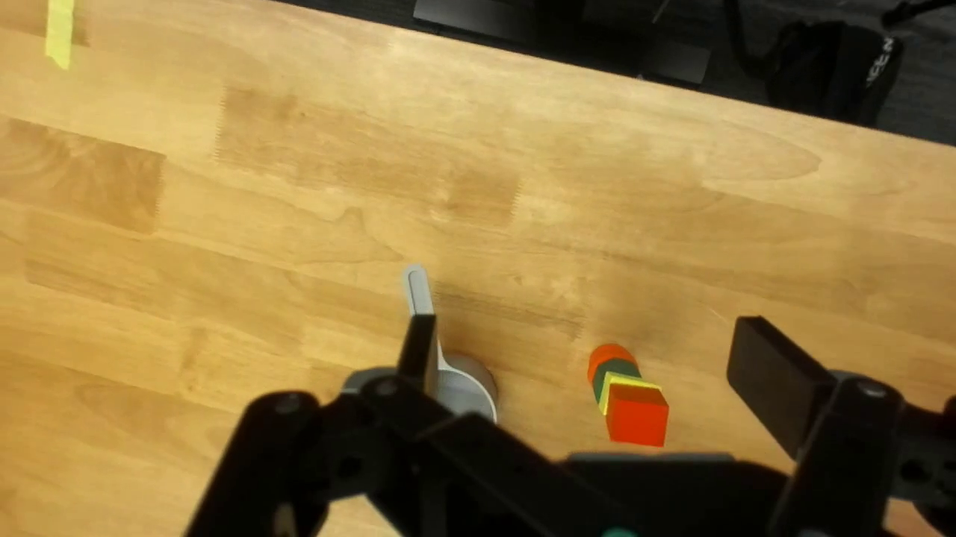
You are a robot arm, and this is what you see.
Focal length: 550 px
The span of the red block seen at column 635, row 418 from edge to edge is 4 cm.
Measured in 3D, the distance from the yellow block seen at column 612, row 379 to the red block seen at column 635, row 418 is 4 cm.
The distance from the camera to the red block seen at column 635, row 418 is 34 cm.
